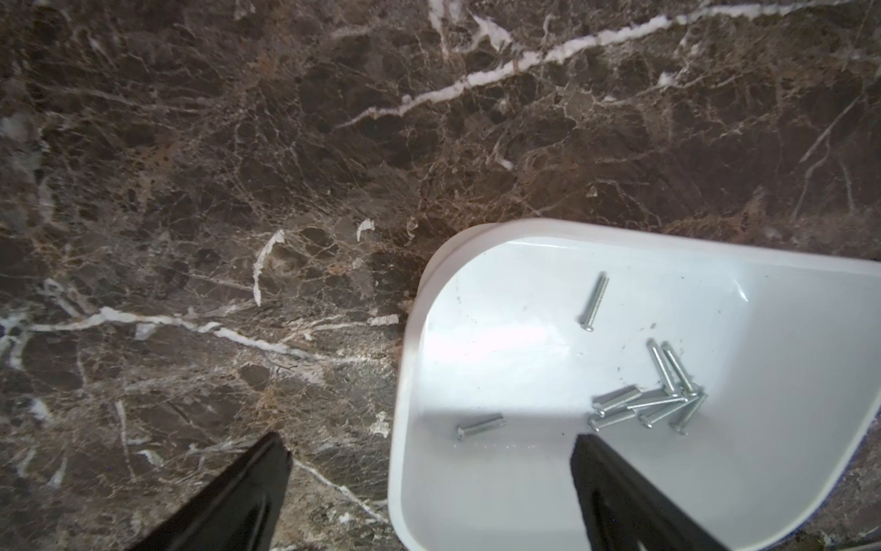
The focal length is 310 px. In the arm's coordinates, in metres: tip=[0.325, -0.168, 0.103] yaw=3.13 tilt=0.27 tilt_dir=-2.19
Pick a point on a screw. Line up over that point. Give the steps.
Screw: pixel (604, 280)
Going straight down, the gripper lands at: (406, 326)
Error right in the image ≈ 0.120 m
Error up in the image ≈ 0.023 m
Image right, in the arm's axes = (cos(yaw), sin(yaw)) = (cos(3.13), sin(3.13)) = (-1.000, 0.012)
Image up, in the arm's axes = (-sin(yaw), cos(yaw)) = (-0.012, -1.000)
Move = error right × image right + error up × image up = 0.120 × (-1.000, 0.012) + 0.023 × (-0.012, -1.000) = (-0.120, -0.022) m
Goal = tip + move = (0.325, -0.168) + (-0.120, -0.022) = (0.205, -0.190) m
Length of the move = √((-0.120)² + (-0.022)²) = 0.122 m
Already lined up (within 0.02 m)? 0.122 ≥ 0.02, so no
